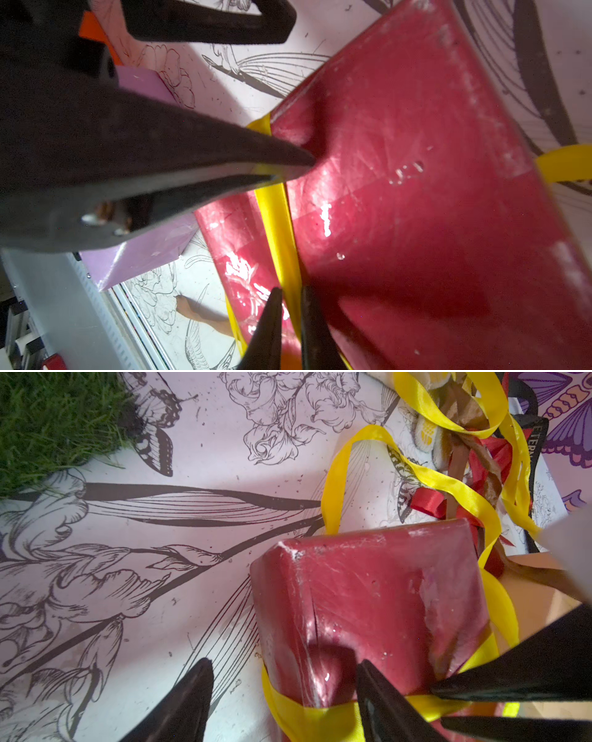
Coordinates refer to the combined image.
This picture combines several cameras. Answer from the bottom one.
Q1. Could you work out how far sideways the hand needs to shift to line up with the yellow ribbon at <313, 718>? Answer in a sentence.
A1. The arm's lateral step to align the jaws with the yellow ribbon at <313, 718> is 1.1 cm to the right.

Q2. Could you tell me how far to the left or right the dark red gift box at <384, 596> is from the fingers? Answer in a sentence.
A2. Seen from the wrist camera, the dark red gift box at <384, 596> is offset from the fingertips by 4.8 cm to the right.

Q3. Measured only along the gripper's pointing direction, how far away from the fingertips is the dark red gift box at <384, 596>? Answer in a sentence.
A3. For the fingertips to be even with the dark red gift box at <384, 596>, the arm must advance 1.9 cm.

